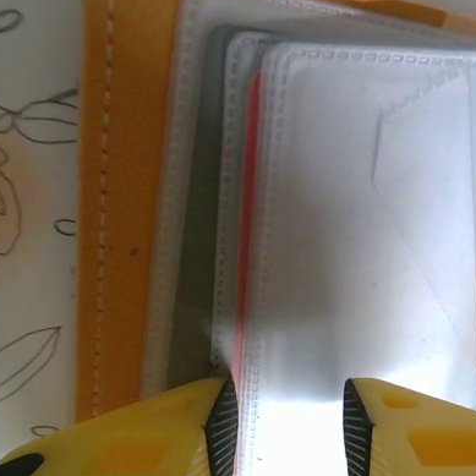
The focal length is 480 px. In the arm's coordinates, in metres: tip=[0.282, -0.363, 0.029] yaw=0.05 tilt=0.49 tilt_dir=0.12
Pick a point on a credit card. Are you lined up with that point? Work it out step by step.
Credit card: at (247, 212)
Going straight down, the gripper lands at: (277, 382)
Error right in the image ≈ -0.005 m
Error up in the image ≈ 0.039 m
Image right, in the arm's axes = (cos(yaw), sin(yaw)) = (cos(0.05), sin(0.05)) = (0.999, 0.050)
Image up, in the arm's axes = (-sin(yaw), cos(yaw)) = (-0.050, 0.999)
Move = error right * image right + error up * image up = -0.005 * (0.999, 0.050) + 0.039 * (-0.050, 0.999) = (-0.007, 0.039) m
Goal = tip + move = (0.282, -0.363) + (-0.007, 0.039) = (0.275, -0.324) m
Length of the move = sqrt((-0.007)^2 + 0.039^2) = 0.040 m
Lined up (within 0.02 m)? 0.040 >= 0.02, so no
